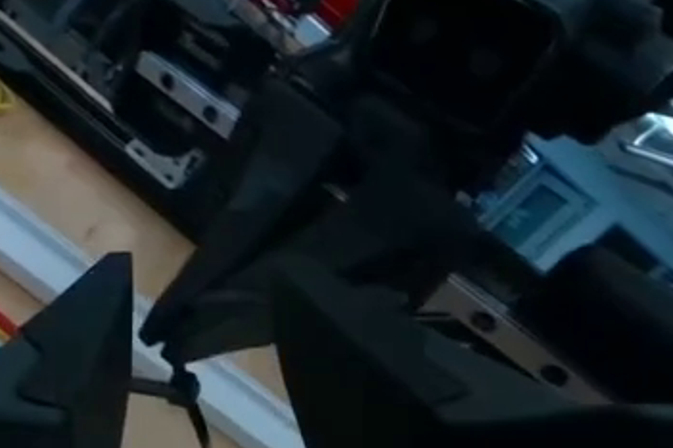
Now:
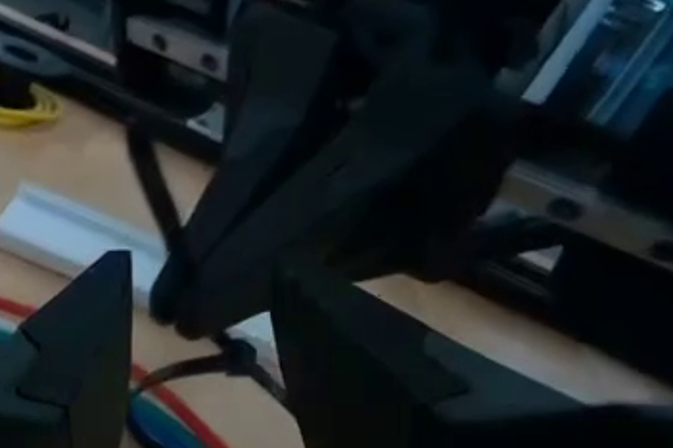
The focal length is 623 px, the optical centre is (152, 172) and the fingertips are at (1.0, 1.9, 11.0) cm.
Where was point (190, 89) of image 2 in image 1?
[179, 130]
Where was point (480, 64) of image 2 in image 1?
[445, 183]
